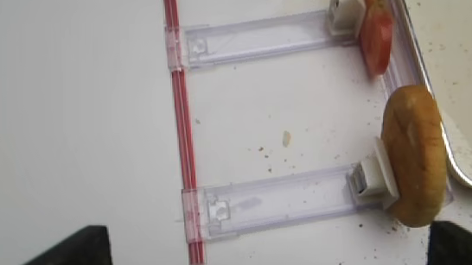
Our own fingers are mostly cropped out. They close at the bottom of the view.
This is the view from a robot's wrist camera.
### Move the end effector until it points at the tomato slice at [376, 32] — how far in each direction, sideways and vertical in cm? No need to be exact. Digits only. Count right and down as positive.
+8, -4

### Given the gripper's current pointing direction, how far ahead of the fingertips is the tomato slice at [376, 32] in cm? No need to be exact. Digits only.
21

